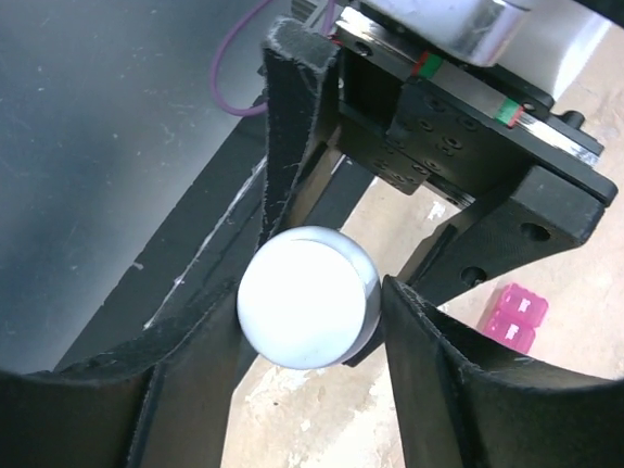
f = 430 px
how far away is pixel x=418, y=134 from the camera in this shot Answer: 0.135 meters
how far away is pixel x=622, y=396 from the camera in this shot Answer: 0.037 meters
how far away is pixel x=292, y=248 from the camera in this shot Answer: 0.128 meters
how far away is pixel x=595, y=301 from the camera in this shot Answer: 0.399 meters
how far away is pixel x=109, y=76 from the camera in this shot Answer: 0.462 meters
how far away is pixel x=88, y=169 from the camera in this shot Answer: 0.439 meters
